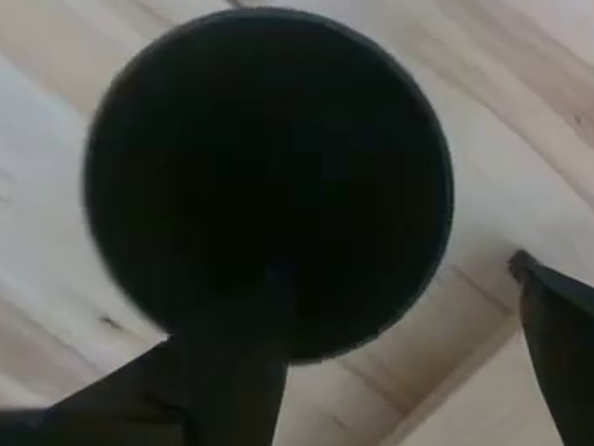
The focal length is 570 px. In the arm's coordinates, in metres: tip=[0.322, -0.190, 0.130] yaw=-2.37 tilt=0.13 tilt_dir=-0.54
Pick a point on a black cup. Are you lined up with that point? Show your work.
Black cup: at (269, 187)
Going straight down, the gripper lands at: (402, 262)
Offset right in the picture ≈ -0.028 m
Offset up in the picture ≈ 0.015 m
Picture right, in the arm's axes = (cos(yaw), sin(yaw)) = (cos(-2.37), sin(-2.37)) = (-0.717, -0.697)
Picture up, in the arm's axes = (-sin(yaw), cos(yaw)) = (0.697, -0.717)
Move = offset right × picture right + offset up × picture up = -0.028 × (-0.717, -0.697) + 0.015 × (0.697, -0.717) = (0.031, 0.009) m
Goal = tip + move = (0.322, -0.190) + (0.031, 0.009) = (0.353, -0.181) m
Length of the move = √(0.031² + 0.009²) = 0.032 m
Lined up (within 0.02 m)? 0.032 ≥ 0.02, so no
